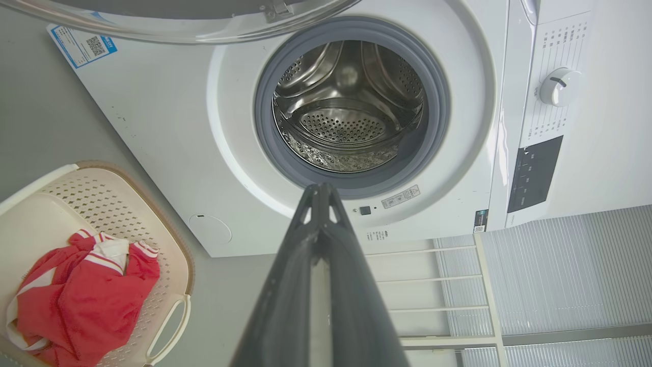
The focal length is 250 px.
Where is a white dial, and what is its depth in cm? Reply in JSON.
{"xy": [562, 83], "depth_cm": 35.9}
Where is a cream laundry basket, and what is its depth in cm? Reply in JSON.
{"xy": [84, 197], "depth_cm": 40.5}
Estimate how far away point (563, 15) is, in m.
0.323
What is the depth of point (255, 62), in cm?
41.6
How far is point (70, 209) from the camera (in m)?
0.408
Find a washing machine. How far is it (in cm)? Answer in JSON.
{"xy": [360, 93], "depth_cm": 75.5}
